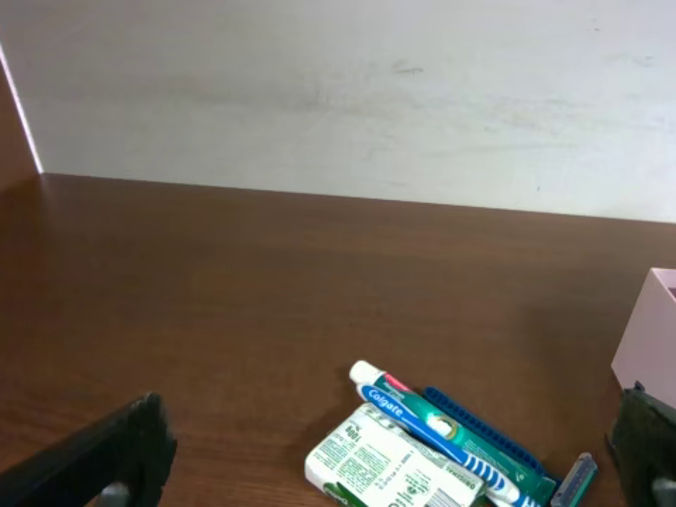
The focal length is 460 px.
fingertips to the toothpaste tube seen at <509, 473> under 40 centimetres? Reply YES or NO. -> YES
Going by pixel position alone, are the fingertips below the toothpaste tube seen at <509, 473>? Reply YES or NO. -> NO
